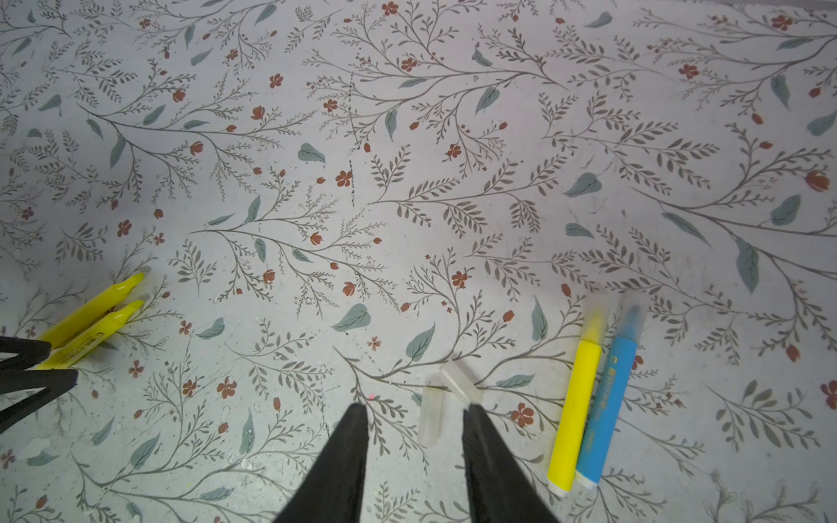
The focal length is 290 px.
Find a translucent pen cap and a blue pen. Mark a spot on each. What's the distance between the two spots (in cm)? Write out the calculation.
Translucent pen cap: at (597, 302), depth ≈ 22.9 cm
Blue pen: at (634, 300), depth ≈ 22.1 cm
Offset in the image plane ≈ 2.4 cm
Depth offset = 22.9 - 22.1 = 0.8 cm
Distance = √(offset in the image plane² + depth offset²) = √(2.4² + 0.8²) = 2.5 cm
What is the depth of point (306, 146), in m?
0.30
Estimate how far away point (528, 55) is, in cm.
29.3
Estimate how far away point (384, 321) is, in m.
0.25
